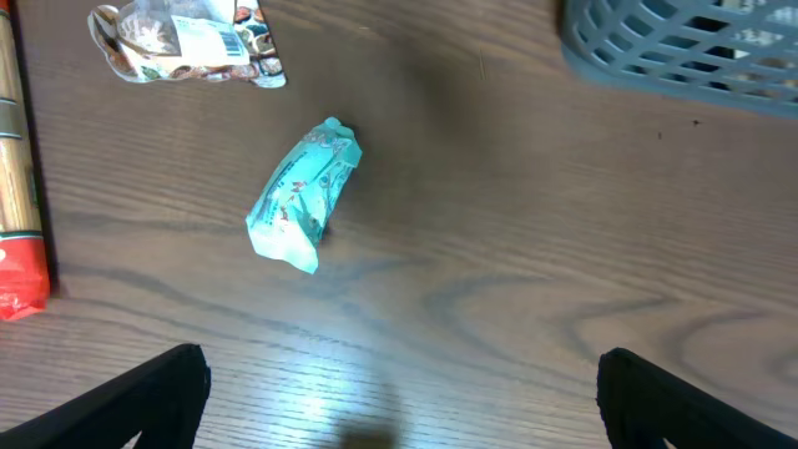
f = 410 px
Operator: What distance is the teal packet at (289, 216) from the camera at? Roughly is fine.
Robot: 278 millimetres.
Operator: Relative to the TCP, is the teal packet at (289, 216) off to the right?
Robot: No.
